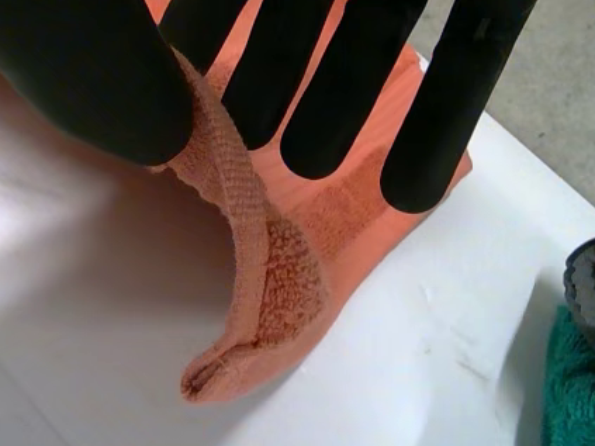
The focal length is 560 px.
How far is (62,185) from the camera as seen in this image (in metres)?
0.180

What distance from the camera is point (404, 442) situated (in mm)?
203

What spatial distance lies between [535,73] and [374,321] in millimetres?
417

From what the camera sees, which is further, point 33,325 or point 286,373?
point 286,373

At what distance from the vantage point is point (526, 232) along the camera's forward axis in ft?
1.329

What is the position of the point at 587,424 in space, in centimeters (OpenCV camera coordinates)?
(10.1, 7.0, 20.8)

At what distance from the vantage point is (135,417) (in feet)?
0.489

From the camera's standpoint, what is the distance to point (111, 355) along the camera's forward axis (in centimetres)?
15.5

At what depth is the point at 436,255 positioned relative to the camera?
30.7 centimetres

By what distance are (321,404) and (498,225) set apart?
236 millimetres

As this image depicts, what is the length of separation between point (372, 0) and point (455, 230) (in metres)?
0.224

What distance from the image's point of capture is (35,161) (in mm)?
180

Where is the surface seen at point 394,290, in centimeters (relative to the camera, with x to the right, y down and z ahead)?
(4.4, 3.1, 26.1)

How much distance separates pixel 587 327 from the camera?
0.214 meters

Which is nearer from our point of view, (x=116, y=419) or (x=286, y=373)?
(x=116, y=419)

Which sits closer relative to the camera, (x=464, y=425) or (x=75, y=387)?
(x=75, y=387)

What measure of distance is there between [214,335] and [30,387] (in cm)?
6.0

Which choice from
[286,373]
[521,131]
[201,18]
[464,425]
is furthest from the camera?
[521,131]

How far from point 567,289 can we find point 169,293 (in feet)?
0.650

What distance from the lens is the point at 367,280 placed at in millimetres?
256

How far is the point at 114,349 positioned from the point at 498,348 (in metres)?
0.195

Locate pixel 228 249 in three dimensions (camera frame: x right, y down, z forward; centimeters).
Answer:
(-2.6, 1.0, 20.5)

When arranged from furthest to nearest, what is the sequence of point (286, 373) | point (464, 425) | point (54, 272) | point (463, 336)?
point (463, 336), point (464, 425), point (286, 373), point (54, 272)
